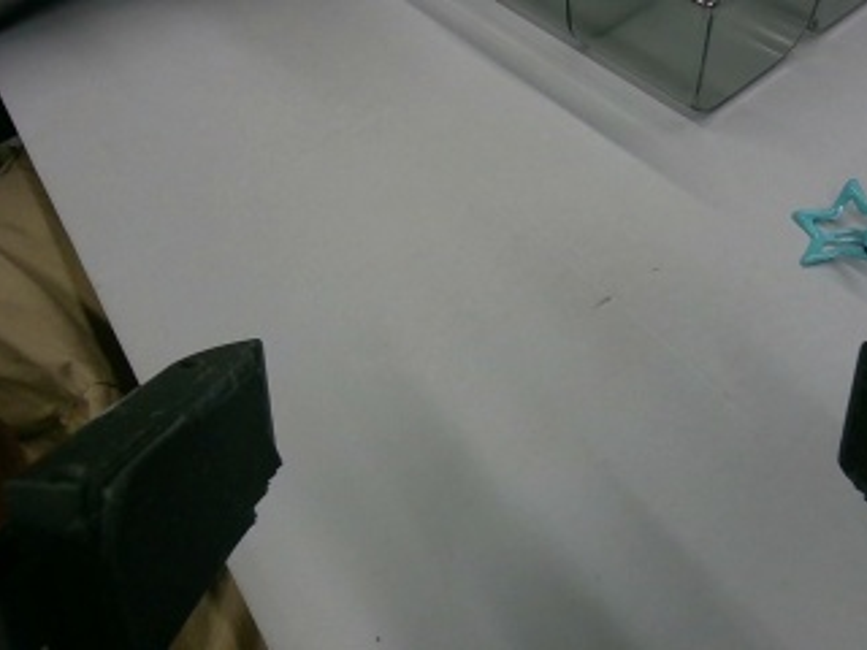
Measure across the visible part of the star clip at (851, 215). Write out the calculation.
Real span ≈ 2.1 cm
Edges: (848, 182), (855, 255)
Span in pixels = √((855 - 848)² + (255 - 182)²) = 73 px
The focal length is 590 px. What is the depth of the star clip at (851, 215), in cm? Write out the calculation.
Distance = focal length × real span / span in pixels = 590 × 2.1 / 73 = 17.0 cm
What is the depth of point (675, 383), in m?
0.155
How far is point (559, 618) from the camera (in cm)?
13.0
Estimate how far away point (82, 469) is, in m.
0.056
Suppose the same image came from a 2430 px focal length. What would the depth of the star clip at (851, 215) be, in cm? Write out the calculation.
Distance = focal length × real span / span in pixels = 2430 × 2.1 / 73 = 69.9 cm
